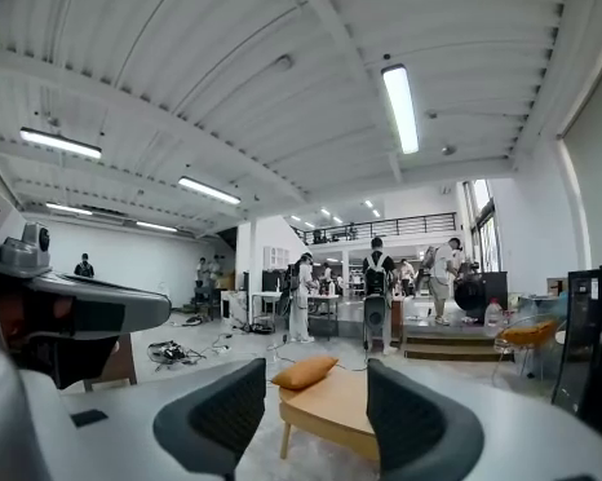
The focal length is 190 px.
Relative to the camera, point <461, 170> sits at a depth of 7.6 ft.
In camera coordinates, point <265, 115> has a depth of 6.3 ft.
By my estimate, point <155, 230> is 16.5 ft from the camera.
